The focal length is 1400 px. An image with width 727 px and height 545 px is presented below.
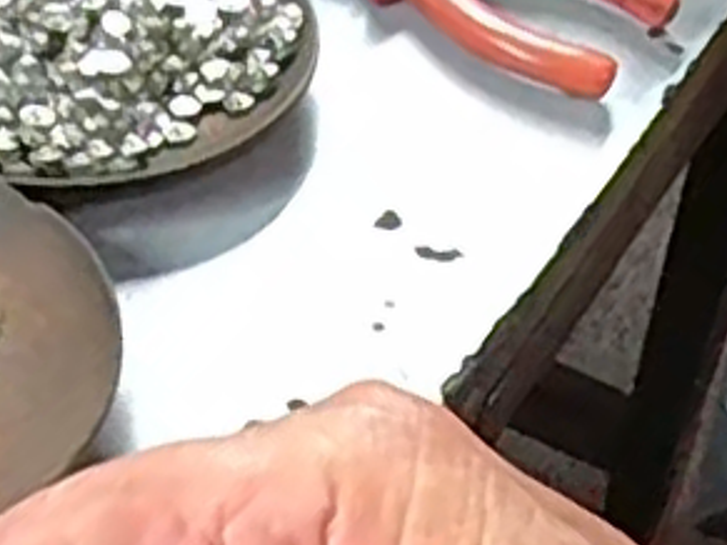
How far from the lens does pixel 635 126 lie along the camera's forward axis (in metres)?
0.375

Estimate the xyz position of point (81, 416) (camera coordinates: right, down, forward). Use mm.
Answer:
(-54, 28, 277)

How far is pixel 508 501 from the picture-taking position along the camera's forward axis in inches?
6.43

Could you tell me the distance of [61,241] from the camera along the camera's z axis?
1.018 ft

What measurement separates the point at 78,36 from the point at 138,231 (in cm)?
5.4

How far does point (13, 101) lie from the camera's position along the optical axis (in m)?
0.343

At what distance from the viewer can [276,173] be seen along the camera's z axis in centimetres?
35.5

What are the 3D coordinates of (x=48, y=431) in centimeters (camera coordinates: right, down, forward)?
(-6.0, 3.1, 27.7)

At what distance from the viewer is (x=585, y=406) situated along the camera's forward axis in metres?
0.841

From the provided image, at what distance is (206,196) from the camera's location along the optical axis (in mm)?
344

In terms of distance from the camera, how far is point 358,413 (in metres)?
0.166

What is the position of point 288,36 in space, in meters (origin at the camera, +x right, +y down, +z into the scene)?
(-0.019, -0.061, 0.370)

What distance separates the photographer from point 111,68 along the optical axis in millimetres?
351
